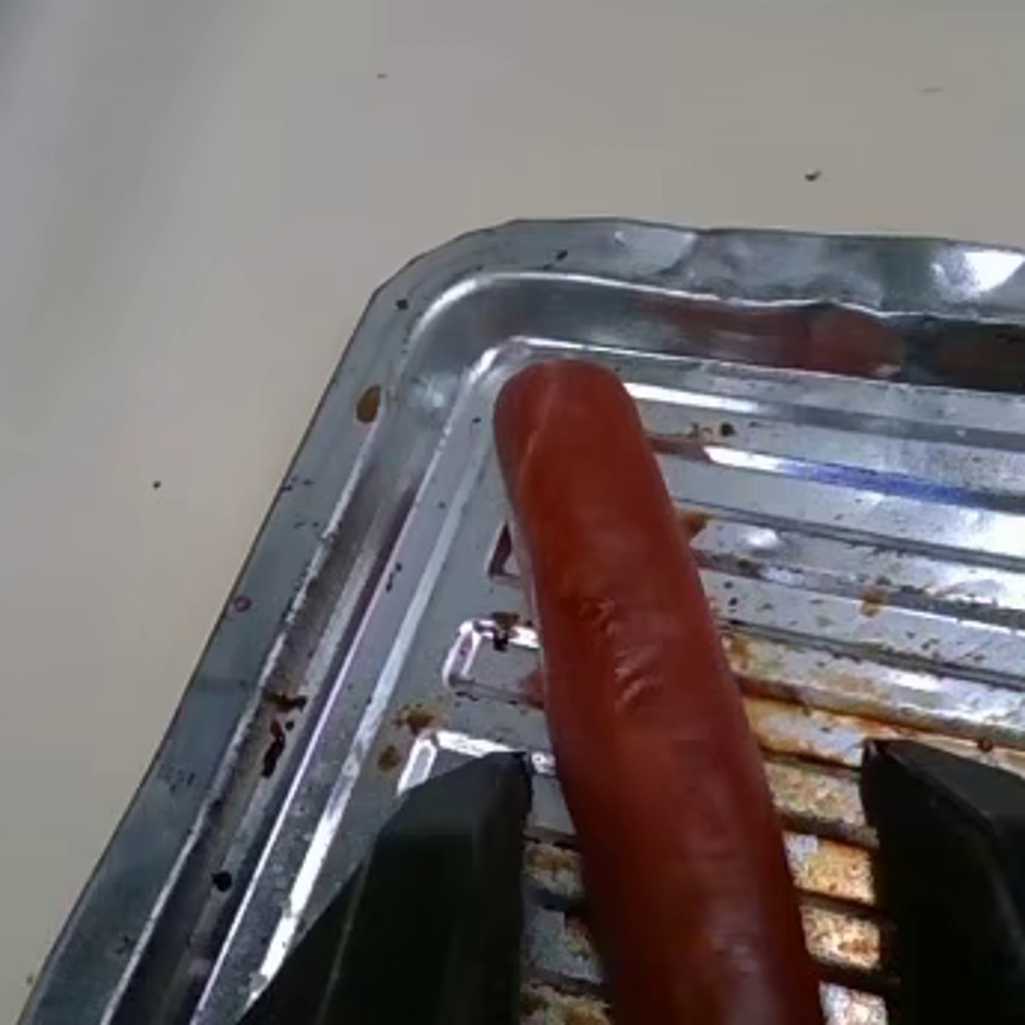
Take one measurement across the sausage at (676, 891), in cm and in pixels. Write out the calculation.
Physical size ≈ 1.6 cm
Edge pixels: (589, 909), (787, 869)
Size in pixels = √((787 − 589)² + (909 − 869)²) = 202 px
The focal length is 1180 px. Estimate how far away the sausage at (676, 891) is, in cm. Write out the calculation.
Depth = focal length × physical size ÷ size in pixels = 1180 × 1.6 ÷ 202 = 9.3 cm
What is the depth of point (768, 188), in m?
0.149
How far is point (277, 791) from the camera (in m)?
0.118
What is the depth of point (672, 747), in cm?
9.4
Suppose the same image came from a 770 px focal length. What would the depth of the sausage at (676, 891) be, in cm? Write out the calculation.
Depth = focal length × physical size ÷ size in pixels = 770 × 1.6 ÷ 202 = 6.1 cm
